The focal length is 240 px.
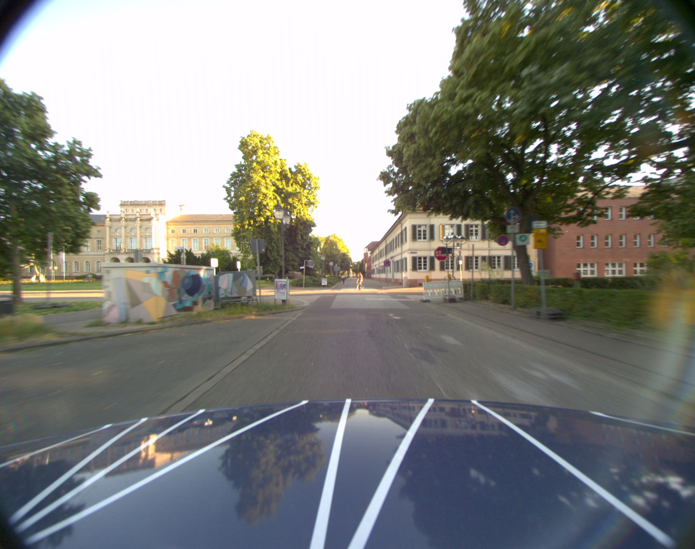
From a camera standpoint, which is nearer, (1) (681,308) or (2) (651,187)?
(1) (681,308)

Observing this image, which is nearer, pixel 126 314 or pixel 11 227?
pixel 126 314

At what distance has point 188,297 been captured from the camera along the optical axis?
27.4ft

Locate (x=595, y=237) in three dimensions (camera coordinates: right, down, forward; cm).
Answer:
(2704, -440, 2679)

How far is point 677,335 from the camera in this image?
186 inches

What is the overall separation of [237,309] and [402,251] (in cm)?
2429

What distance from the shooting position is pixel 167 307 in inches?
290

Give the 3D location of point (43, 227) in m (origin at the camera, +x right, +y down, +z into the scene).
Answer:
(-13.47, -2.17, 10.78)

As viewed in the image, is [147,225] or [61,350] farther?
[147,225]

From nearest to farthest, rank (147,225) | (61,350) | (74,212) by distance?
(61,350) < (74,212) < (147,225)

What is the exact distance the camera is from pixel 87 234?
10918 millimetres

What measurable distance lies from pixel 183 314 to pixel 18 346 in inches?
131

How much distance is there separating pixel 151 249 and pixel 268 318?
8067 centimetres

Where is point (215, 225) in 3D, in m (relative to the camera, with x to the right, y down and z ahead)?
(-39.98, -15.64, 73.16)

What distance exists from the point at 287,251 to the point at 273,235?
3525mm

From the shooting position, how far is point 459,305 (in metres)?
12.2

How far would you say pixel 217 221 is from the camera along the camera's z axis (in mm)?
72885

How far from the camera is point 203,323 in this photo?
7665 mm

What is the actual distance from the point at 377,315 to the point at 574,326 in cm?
604

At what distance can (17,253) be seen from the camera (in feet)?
33.8

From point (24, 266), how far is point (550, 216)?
25.3 metres

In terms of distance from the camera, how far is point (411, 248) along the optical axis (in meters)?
26.7

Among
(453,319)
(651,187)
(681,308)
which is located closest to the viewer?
(681,308)
